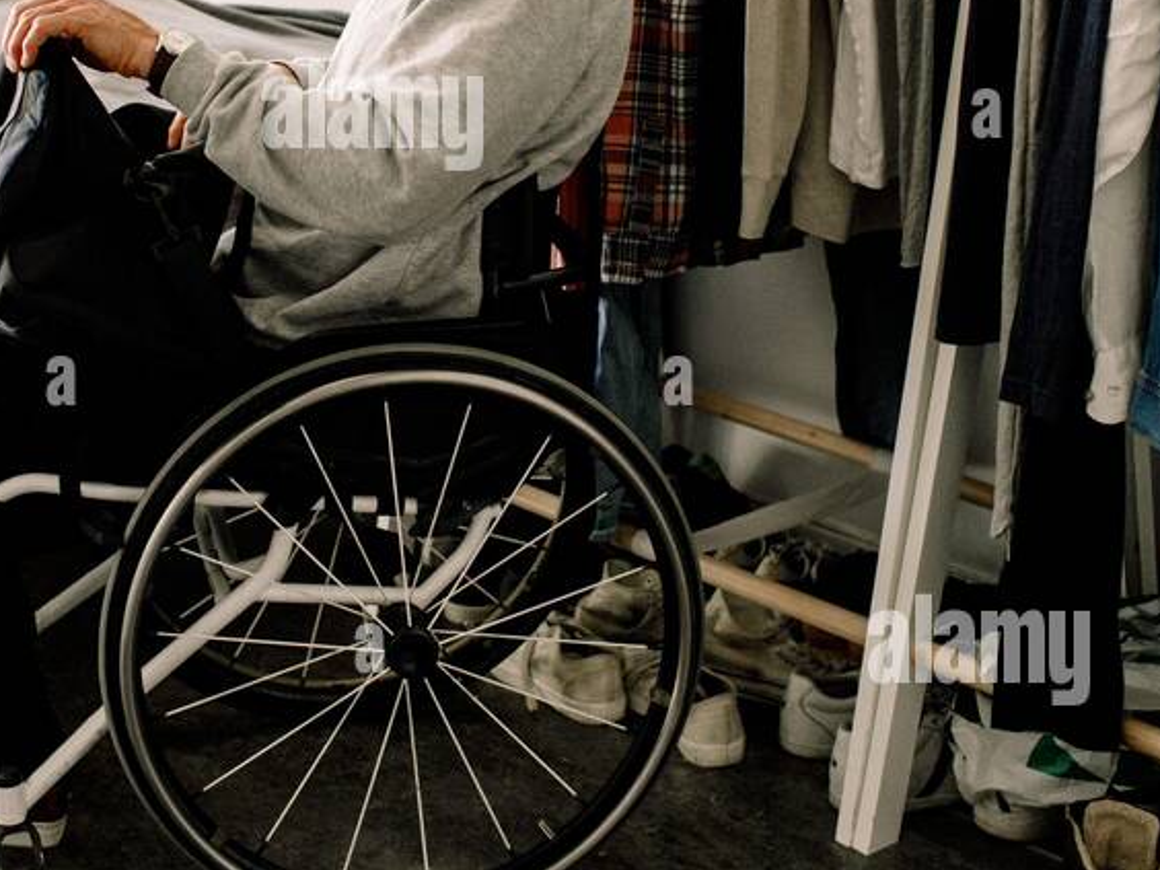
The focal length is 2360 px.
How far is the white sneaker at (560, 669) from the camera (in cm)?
280.9
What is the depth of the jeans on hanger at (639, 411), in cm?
283.2
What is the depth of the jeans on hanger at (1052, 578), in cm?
229.9
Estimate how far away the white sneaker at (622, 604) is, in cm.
300.6
